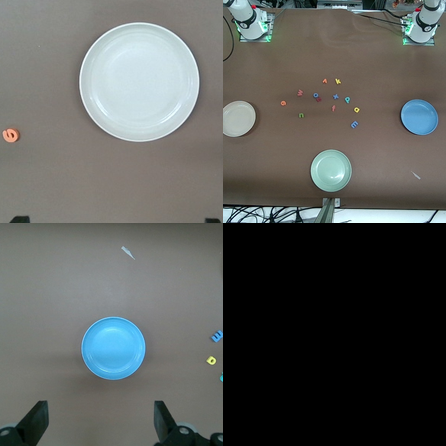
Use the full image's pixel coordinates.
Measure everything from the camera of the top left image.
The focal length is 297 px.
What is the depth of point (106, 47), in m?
0.487
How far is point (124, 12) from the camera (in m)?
0.483
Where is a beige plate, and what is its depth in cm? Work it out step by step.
Position in the image: (139, 81)
Endpoints: (79, 81), (198, 81)
Apparent size = 198 − 79 = 119 px
Real size ≈ 19.8 cm
Distance = focal length × real size / apparent size = 297 × 19.8 / 119 = 49.4 cm
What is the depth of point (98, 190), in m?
0.570
